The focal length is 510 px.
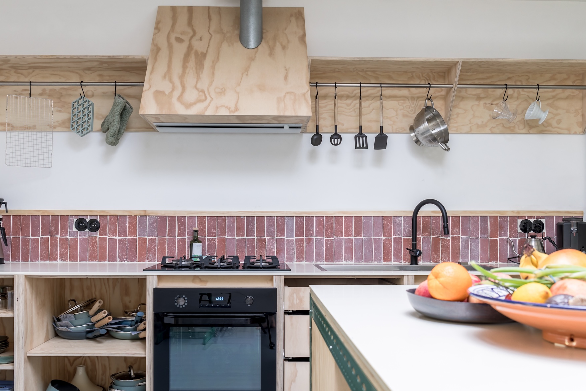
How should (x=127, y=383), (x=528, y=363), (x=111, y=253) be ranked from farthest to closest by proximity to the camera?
1. (x=111, y=253)
2. (x=127, y=383)
3. (x=528, y=363)

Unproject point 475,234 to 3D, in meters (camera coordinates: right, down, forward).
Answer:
(1.10, 0.24, 3.12)

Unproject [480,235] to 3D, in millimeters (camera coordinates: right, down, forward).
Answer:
(1132, 246, 3122)

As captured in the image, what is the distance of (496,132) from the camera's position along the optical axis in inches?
126

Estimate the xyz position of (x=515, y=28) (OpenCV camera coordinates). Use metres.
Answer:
(1.36, -1.02, 3.25)

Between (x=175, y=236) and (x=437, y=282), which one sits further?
(x=175, y=236)

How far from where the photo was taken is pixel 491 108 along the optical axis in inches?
126

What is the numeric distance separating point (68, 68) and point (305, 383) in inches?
89.4

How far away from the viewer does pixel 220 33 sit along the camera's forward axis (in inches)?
111

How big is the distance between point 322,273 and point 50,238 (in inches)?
67.0

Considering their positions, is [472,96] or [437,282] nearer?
[437,282]

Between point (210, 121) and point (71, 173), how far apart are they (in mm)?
994

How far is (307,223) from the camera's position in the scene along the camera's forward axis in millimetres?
3064

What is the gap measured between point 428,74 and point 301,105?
994 millimetres

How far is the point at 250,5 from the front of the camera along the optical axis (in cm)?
278

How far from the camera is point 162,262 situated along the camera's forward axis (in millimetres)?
2675

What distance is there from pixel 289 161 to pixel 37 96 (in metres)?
1.58

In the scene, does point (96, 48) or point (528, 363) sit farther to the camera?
point (96, 48)

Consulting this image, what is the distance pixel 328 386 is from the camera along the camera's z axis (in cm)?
126

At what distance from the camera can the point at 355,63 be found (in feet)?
9.87

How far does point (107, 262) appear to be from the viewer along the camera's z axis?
9.73ft

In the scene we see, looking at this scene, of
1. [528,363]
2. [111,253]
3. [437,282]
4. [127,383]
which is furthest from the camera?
[111,253]

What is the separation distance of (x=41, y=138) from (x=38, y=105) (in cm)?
20
